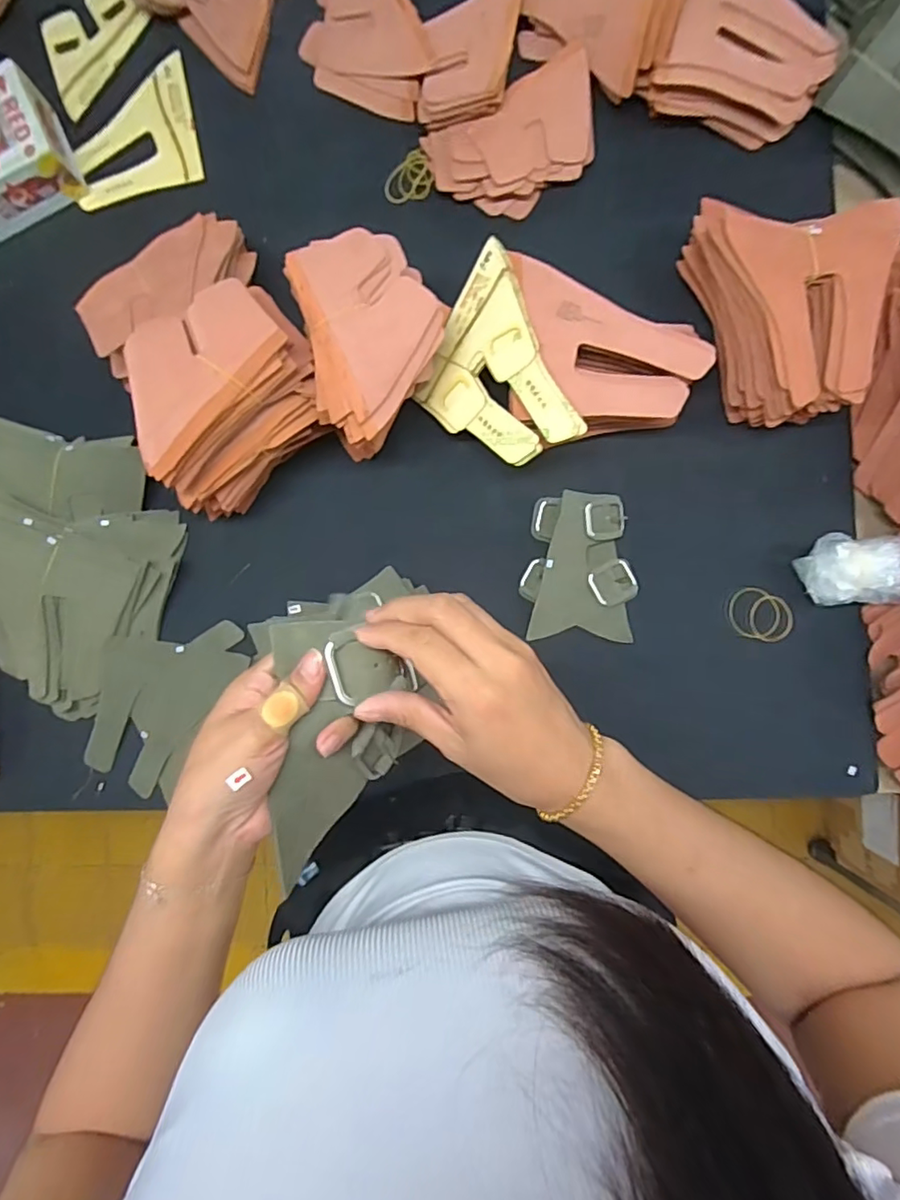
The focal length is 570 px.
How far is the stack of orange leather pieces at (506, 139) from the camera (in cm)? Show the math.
Edges: (436, 188), (591, 90)
Actual size ≈ 19.4 cm
Size in the image = √((591 - 436)² + (188 - 90)²) = 183 px
Depth = focal length · actual size / size in the image = 570 · 19.4 / 183 = 60.4 cm
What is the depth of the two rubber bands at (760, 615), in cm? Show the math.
Edges: (726, 616), (793, 616)
Actual size ≈ 7.1 cm
Size in the image = 793 - 726 = 67 px
Depth = focal length · actual size / size in the image = 570 · 7.1 / 67 = 60.4 cm
